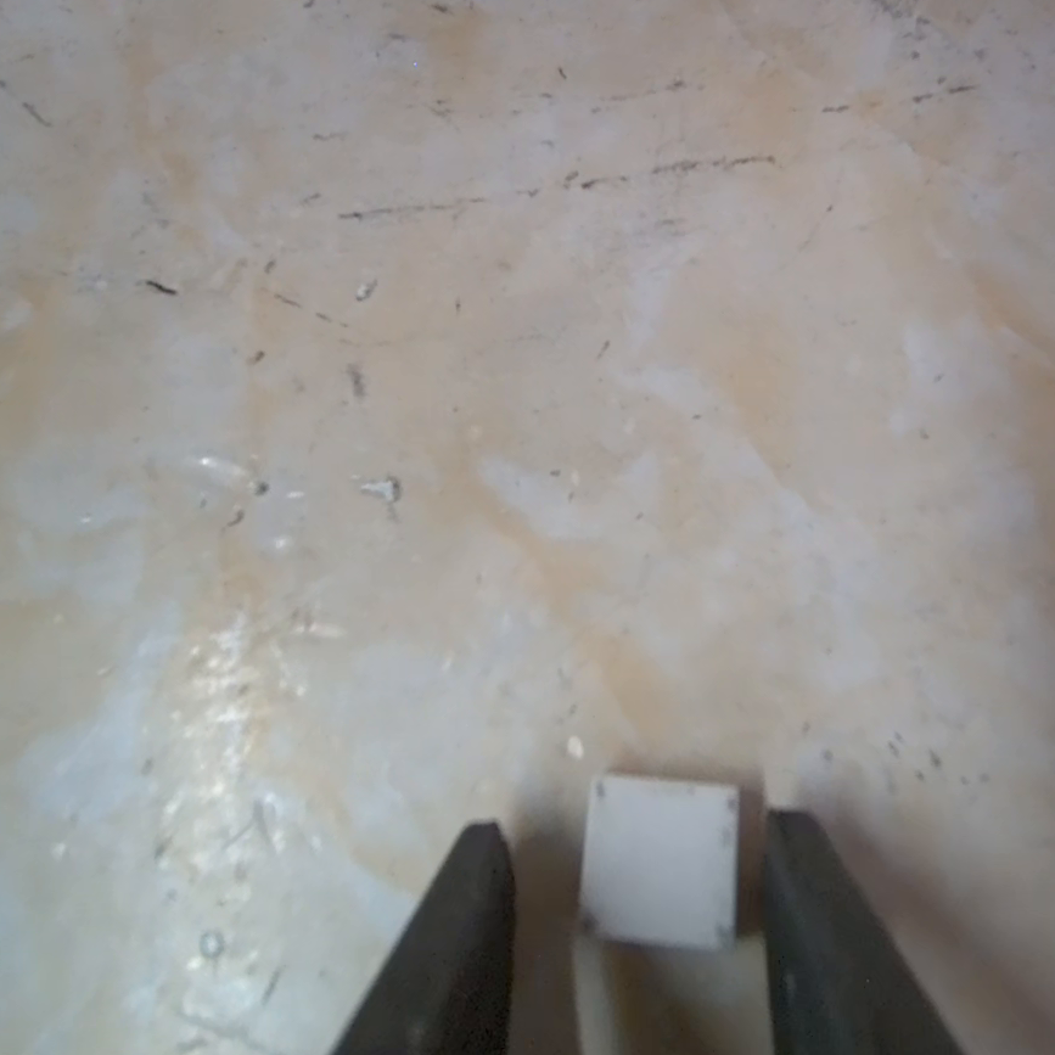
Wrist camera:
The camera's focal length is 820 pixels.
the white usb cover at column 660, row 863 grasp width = 1.9 cm
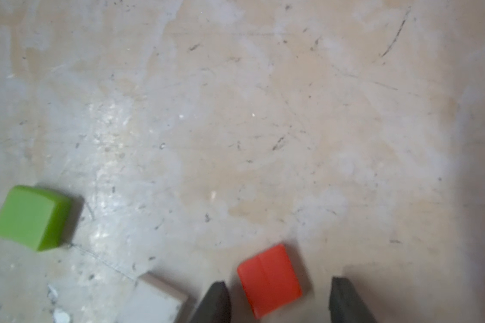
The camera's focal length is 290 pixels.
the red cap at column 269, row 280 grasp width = 1.8 cm
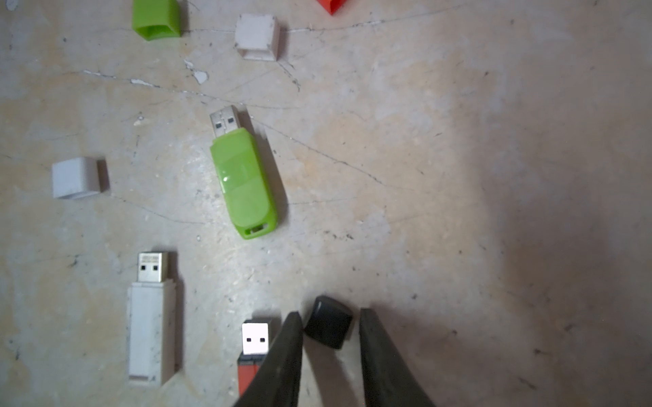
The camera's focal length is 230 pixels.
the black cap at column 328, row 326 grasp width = 1.7 cm
